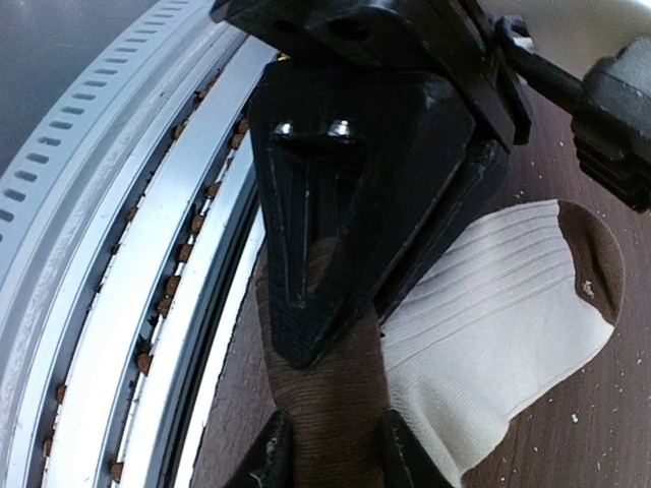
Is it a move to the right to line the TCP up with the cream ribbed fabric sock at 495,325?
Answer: yes
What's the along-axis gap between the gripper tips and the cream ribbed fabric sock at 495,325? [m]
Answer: 0.040
